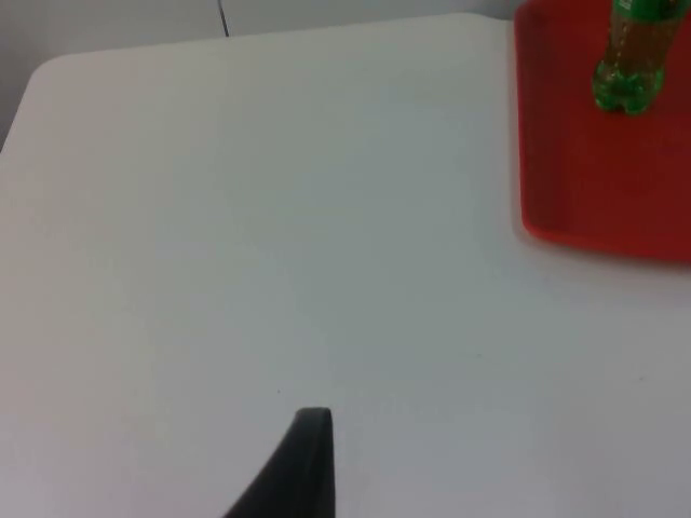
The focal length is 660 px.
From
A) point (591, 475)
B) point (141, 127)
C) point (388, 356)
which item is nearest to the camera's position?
point (591, 475)

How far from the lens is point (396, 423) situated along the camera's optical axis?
0.430 meters

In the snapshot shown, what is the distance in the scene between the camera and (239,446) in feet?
1.402

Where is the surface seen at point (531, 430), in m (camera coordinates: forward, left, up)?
(0.421, -0.115, -0.101)

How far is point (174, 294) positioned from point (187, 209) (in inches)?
3.60

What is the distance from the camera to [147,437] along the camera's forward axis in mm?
436

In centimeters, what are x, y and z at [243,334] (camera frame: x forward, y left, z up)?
(48.3, 7.8, -4.6)

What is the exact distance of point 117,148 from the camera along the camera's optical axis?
24.76 inches

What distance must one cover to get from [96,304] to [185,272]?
7.0cm

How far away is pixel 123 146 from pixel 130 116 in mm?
46

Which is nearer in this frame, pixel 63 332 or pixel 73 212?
pixel 63 332

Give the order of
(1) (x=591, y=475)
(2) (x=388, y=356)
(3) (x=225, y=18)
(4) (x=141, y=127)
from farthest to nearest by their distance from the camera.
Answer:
(3) (x=225, y=18) > (4) (x=141, y=127) > (2) (x=388, y=356) > (1) (x=591, y=475)

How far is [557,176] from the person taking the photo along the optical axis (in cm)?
56.2

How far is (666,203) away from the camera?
533 mm

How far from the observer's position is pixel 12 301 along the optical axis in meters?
0.518

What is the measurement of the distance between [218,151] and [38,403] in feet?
0.893

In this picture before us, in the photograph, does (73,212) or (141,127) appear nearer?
(73,212)

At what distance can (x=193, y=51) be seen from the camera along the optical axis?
72.6cm

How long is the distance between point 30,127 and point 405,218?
389 millimetres

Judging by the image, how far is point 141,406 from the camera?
0.451 meters

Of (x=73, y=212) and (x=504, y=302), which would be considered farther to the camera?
(x=73, y=212)

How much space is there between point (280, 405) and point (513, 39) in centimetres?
47.4

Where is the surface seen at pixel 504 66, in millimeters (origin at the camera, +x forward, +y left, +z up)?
(670, -156, 206)
